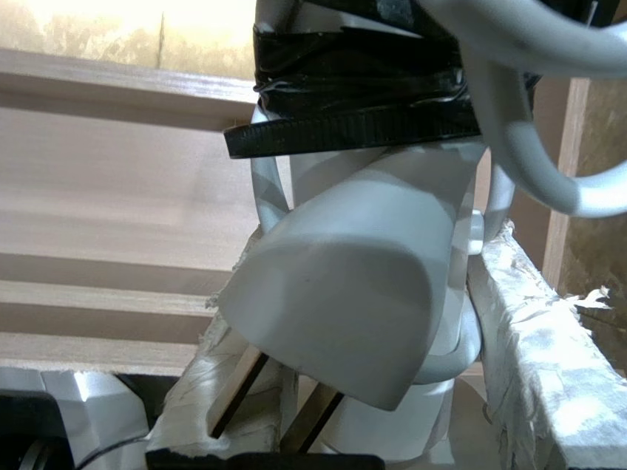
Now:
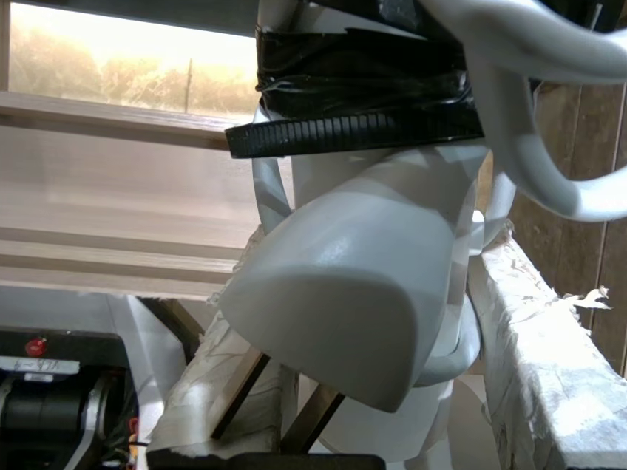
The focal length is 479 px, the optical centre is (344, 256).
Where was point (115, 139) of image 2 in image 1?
[36, 111]
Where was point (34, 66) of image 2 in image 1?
out of view
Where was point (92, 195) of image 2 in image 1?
[2, 194]
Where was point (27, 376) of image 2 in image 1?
out of view
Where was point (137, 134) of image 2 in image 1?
[66, 104]
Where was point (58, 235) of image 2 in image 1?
out of view
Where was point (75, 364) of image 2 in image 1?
out of view
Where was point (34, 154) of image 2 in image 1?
out of view
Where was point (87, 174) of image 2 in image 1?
out of view
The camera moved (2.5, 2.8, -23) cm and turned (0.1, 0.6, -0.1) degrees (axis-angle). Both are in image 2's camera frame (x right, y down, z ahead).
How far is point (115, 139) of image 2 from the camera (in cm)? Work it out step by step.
Match in image 1: (36, 111)
Lens distortion: small
Without the rotation = (36, 111) rotated by (-0.1, -0.6, 0.1) degrees = (29, 110)
Shift in x = 29 − 115 = -86 px
Pixels from centre = 29 − 344 = -315 px
Depth = (focal length × move right − pixels from centre × move ahead) ÷ shift = (479 × 2.5 − (-315) × (-23)) ÷ (-86) = (1197.5 − 7245) ÷ (-86) = -6047.5 ÷ (-86) = 70.3 cm
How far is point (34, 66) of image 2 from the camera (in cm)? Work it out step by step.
Match in image 1: out of view, so can't triangulate
Estimated depth ≈ 90.7 cm
